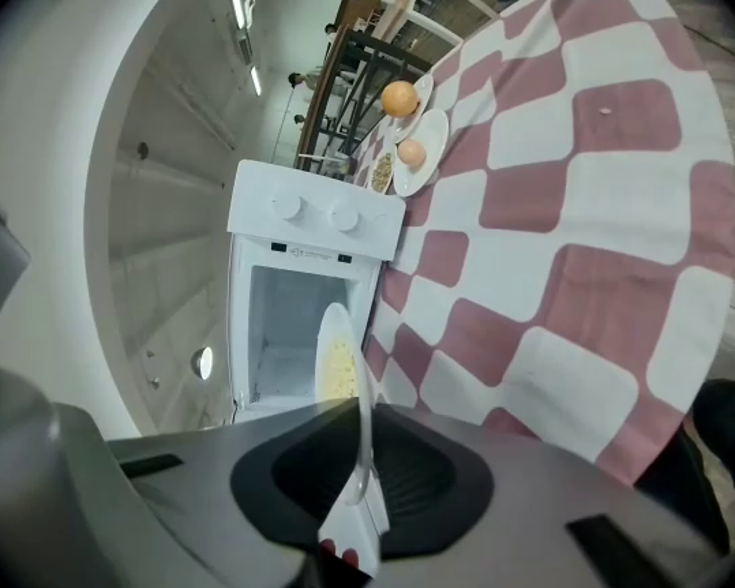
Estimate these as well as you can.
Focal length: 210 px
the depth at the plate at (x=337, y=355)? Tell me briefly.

I'd say 15.0 centimeters.

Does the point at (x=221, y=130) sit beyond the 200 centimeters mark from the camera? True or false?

True.

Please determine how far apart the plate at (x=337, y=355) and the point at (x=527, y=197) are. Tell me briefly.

It's about 20.0 centimeters.

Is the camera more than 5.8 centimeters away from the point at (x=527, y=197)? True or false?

True.

